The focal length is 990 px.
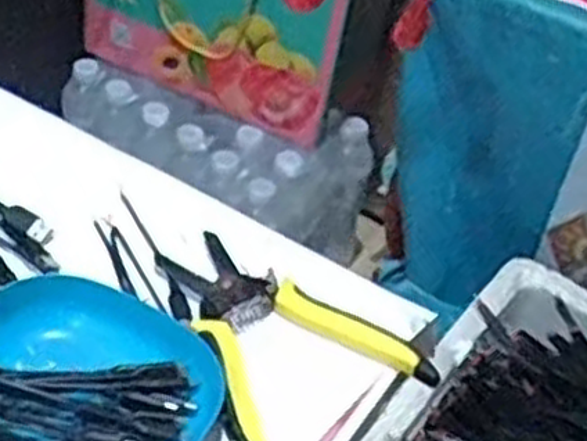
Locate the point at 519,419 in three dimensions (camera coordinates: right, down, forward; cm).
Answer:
(17.7, 15.6, 79.4)

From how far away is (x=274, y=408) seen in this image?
0.503 meters

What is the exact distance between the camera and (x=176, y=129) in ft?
3.688

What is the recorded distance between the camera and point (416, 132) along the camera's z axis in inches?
37.35

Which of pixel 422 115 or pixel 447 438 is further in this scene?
pixel 422 115

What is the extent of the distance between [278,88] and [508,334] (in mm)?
377

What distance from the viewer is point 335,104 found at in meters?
1.148

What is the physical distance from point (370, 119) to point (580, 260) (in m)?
0.320

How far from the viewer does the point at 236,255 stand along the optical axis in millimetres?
584

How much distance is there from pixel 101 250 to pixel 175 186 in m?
0.076

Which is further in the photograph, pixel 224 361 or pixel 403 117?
pixel 403 117

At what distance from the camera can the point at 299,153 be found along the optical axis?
1.115 m

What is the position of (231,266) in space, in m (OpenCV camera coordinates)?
(-0.036, 0.027, 0.577)

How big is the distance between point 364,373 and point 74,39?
78.2 cm

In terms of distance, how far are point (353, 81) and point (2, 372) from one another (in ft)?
2.381

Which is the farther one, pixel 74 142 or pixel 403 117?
pixel 403 117

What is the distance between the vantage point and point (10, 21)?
1169 millimetres

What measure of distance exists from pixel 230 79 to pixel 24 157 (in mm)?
515

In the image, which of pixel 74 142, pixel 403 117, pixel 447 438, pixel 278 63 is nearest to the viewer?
pixel 74 142

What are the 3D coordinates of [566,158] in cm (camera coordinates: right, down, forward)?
(23.7, -5.3, 89.1)

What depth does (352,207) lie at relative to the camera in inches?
48.17

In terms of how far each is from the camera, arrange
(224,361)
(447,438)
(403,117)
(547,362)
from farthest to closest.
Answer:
1. (403,117)
2. (547,362)
3. (447,438)
4. (224,361)

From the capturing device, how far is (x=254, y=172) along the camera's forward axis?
3.630 feet
